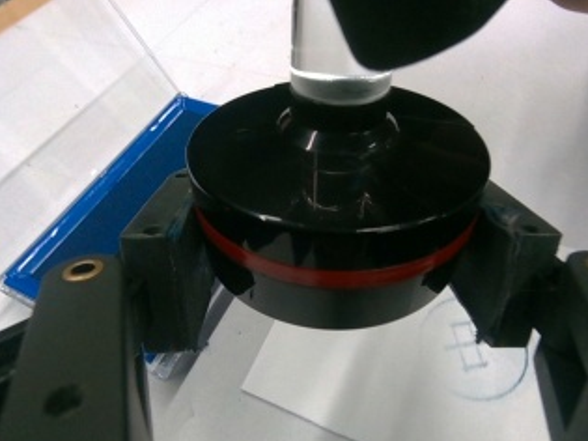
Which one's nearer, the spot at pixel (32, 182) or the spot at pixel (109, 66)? The spot at pixel (32, 182).
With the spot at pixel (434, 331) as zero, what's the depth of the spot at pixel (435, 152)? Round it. -8 centimetres.
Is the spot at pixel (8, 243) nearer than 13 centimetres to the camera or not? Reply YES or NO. NO.
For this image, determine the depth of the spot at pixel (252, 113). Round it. 9 centimetres.
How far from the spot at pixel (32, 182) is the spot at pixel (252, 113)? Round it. 20 centimetres.
